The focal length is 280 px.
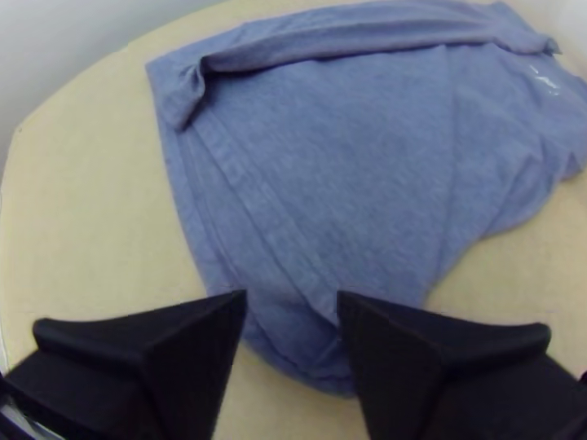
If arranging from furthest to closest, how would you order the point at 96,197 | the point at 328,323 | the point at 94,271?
the point at 96,197
the point at 94,271
the point at 328,323

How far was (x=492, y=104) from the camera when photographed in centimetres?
19.5

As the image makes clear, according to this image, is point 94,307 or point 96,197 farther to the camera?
point 96,197

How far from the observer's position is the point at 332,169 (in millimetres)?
174

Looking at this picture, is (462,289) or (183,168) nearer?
(462,289)

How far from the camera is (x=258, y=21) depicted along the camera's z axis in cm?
25.4

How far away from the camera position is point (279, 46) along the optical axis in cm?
20.5

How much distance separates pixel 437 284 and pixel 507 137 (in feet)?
0.471

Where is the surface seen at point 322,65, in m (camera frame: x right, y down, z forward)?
(0.025, -0.133, 0.216)

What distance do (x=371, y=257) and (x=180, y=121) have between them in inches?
6.56

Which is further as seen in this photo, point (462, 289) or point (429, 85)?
point (429, 85)

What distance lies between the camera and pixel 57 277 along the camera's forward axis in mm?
162

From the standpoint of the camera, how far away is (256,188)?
17.4 centimetres

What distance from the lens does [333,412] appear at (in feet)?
0.402

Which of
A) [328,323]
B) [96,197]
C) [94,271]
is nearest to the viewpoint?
[328,323]

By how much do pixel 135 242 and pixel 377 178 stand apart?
0.165 m

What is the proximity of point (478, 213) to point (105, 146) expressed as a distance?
0.305 metres

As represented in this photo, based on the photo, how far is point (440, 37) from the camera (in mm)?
233

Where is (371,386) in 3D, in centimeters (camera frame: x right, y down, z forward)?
(2.5, 5.2, 7.5)

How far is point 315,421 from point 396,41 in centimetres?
31.9

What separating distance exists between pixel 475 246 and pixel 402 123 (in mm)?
101

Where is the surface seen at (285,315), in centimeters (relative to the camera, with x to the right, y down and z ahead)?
(-0.4, 5.1, 14.3)

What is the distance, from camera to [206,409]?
0.221 ft
